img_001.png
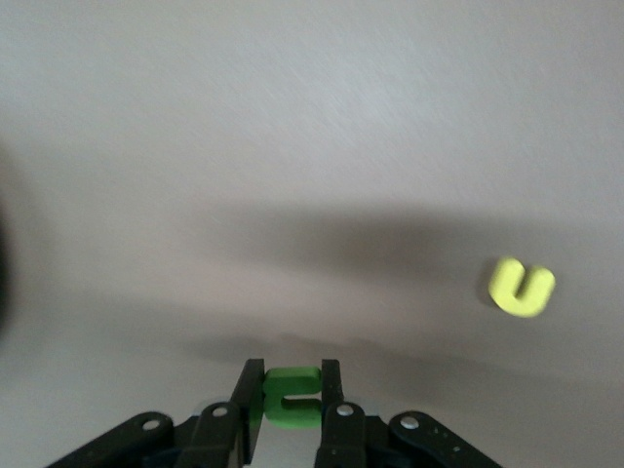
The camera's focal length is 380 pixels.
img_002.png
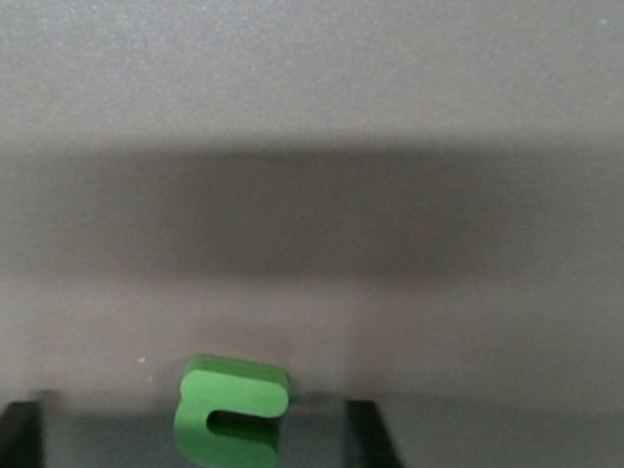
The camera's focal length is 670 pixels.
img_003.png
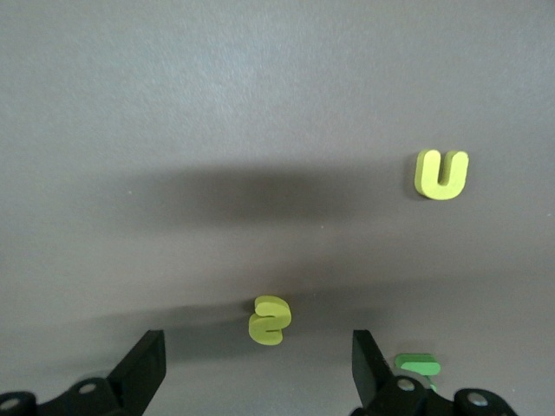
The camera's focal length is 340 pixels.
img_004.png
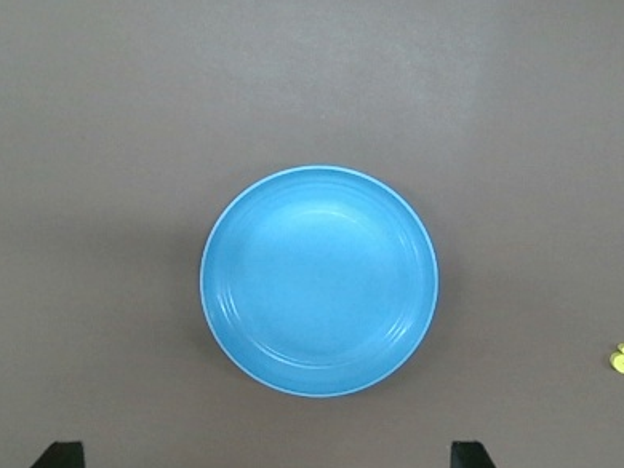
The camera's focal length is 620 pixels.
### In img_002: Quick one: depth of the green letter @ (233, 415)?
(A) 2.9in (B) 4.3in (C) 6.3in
C

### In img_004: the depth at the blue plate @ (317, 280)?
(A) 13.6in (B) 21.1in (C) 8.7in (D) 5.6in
B

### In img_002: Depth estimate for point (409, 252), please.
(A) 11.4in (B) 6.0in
B

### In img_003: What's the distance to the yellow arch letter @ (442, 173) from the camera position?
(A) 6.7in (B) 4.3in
A

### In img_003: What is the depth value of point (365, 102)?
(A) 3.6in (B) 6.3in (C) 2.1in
B

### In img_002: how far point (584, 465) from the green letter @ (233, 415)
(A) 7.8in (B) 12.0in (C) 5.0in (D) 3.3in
D

